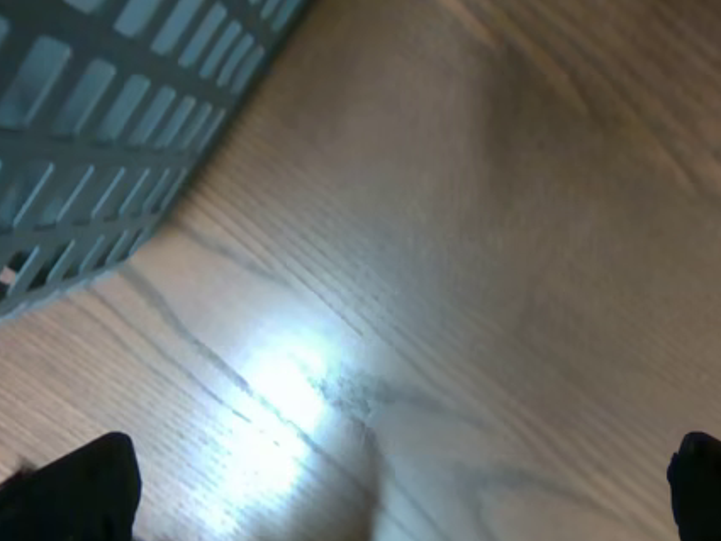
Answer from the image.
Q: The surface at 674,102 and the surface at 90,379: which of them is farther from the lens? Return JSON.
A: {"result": "surface at 90,379"}
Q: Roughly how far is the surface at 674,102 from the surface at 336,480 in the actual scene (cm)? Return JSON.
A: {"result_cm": 29.9}
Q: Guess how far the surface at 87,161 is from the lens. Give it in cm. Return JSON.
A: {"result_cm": 19.3}
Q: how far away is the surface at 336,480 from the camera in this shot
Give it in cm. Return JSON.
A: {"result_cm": 34.5}
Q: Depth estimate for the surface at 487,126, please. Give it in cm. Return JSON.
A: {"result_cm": 31.1}
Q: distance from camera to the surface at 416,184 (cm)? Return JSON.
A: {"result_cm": 32.0}
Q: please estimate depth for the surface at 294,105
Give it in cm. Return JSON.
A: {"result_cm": 32.4}
